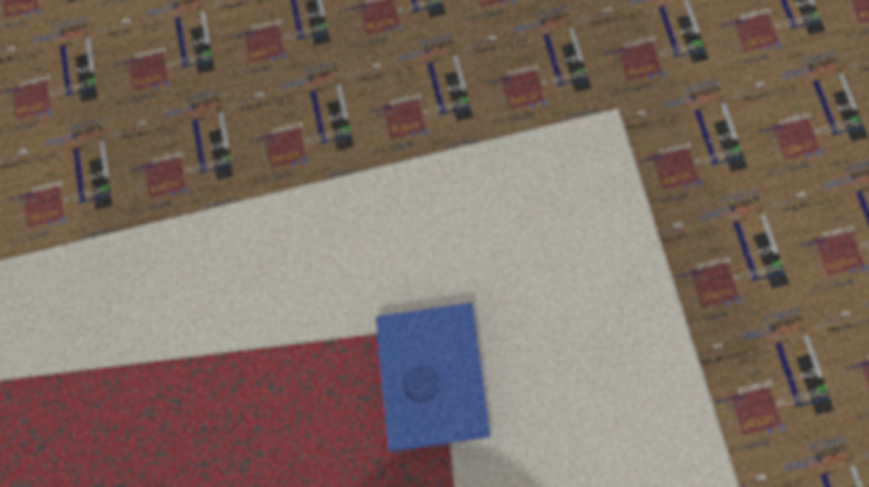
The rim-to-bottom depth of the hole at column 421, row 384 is 0.4 cm.
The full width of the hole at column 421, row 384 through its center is 2.5 cm.
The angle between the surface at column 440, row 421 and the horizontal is 0°.
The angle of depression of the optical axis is 69°.
